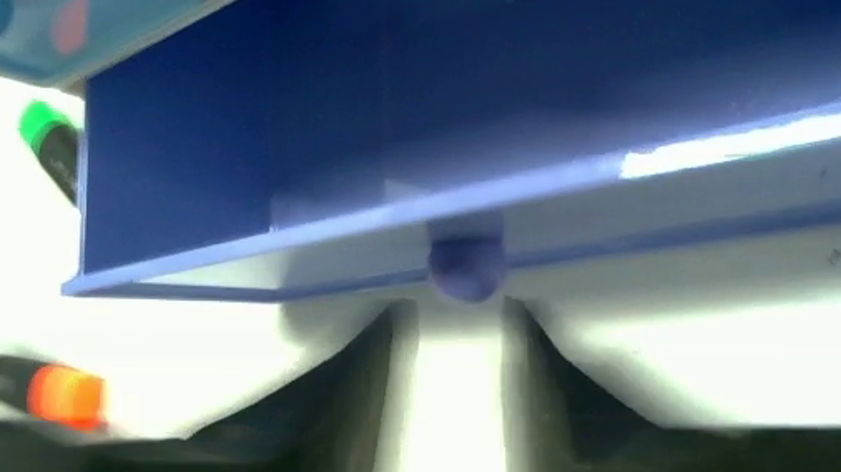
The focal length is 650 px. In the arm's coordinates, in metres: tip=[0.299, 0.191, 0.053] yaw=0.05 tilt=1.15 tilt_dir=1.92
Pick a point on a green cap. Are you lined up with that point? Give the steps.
Green cap: pixel (42, 127)
Where the gripper would land if lowered vertically: (459, 316)
Error right in the image: about -0.287 m
Error up in the image: about 0.108 m
Image right, in the arm's axes = (cos(yaw), sin(yaw)) = (cos(0.05), sin(0.05)) = (0.999, 0.050)
Image up, in the arm's axes = (-sin(yaw), cos(yaw)) = (-0.050, 0.999)
Move = error right * image right + error up * image up = -0.287 * (0.999, 0.050) + 0.108 * (-0.050, 0.999) = (-0.292, 0.094) m
Target = tip + move = (0.299, 0.191) + (-0.292, 0.094) = (0.007, 0.285) m
Length of the move = sqrt((-0.292)^2 + 0.094^2) = 0.307 m
Lined up (within 0.02 m)? 0.307 >= 0.02, so no
